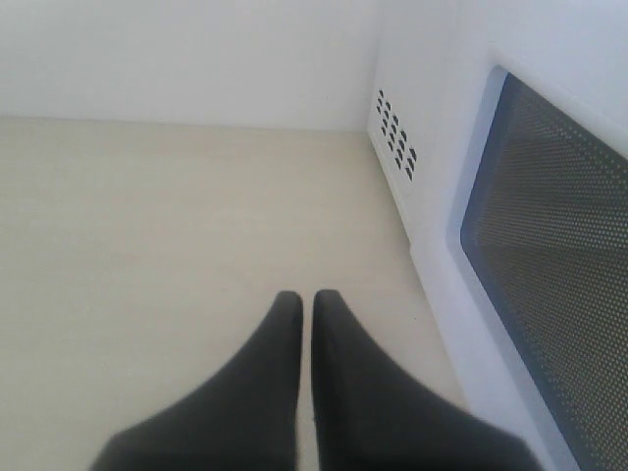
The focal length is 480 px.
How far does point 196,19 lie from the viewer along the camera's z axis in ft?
1.99

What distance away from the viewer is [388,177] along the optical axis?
21.74 inches

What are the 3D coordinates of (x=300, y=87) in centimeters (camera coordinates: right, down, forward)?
(-1.6, -17.3, 66.2)

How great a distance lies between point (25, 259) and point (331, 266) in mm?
271

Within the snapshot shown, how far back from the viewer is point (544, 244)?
0.26 metres

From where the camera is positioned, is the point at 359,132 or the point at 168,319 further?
the point at 359,132

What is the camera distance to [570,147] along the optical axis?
0.23 metres

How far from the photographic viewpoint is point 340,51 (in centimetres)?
63.5

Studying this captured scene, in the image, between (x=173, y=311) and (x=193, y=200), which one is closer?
(x=173, y=311)

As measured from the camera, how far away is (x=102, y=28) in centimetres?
61.1

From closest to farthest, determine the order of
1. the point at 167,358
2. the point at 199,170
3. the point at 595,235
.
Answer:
the point at 595,235 → the point at 167,358 → the point at 199,170

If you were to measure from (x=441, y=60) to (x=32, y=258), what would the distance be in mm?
388

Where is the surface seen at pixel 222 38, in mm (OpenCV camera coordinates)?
(-115, -224, 621)

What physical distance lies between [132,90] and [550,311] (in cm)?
59.0

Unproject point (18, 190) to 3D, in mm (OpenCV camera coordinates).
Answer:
(-314, -25, 521)

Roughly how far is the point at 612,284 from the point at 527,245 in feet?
0.22

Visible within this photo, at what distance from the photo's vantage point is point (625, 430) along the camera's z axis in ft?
0.65

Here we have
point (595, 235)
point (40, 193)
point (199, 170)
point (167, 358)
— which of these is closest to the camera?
point (595, 235)

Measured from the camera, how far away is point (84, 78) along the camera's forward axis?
2.127 feet

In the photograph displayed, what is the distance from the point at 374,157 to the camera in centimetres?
64.4

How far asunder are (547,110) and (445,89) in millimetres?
135

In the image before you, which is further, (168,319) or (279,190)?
(279,190)

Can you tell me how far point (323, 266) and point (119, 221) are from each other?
212 millimetres
